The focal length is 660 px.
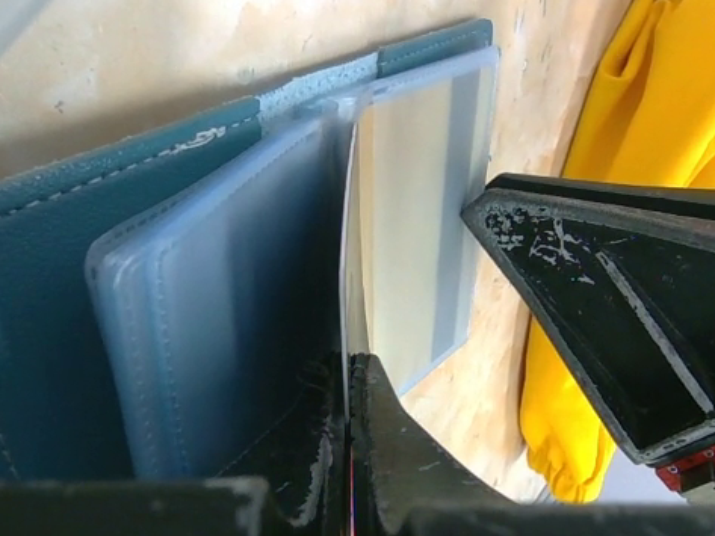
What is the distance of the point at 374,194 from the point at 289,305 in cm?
4.0

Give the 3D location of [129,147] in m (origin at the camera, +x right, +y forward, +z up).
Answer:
(-0.032, 0.092, 0.017)

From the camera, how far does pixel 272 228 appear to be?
11.3 centimetres

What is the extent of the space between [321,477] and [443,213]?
0.111 m

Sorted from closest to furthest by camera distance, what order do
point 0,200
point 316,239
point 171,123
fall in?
1. point 0,200
2. point 171,123
3. point 316,239

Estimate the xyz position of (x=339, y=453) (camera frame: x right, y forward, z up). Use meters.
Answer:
(-0.003, 0.093, -0.027)

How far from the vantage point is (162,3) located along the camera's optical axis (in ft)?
0.310

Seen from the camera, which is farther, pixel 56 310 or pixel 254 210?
pixel 254 210

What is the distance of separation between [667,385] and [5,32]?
0.539 ft

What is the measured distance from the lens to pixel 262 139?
4.52 inches

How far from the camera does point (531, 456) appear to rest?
379mm

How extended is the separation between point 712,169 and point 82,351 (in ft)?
0.941

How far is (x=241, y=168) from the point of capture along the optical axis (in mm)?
104

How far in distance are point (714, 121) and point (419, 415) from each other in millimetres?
175

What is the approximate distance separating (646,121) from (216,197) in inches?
9.64

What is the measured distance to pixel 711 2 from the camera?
29.1cm

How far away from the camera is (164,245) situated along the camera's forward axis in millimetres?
86

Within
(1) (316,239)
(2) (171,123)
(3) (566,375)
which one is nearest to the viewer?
(2) (171,123)

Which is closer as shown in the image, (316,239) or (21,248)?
(21,248)

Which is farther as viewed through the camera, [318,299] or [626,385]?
[626,385]

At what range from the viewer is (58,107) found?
85 millimetres

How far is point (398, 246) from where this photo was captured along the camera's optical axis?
0.168 m

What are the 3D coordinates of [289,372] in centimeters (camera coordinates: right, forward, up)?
(-1.3, 12.8, -2.0)
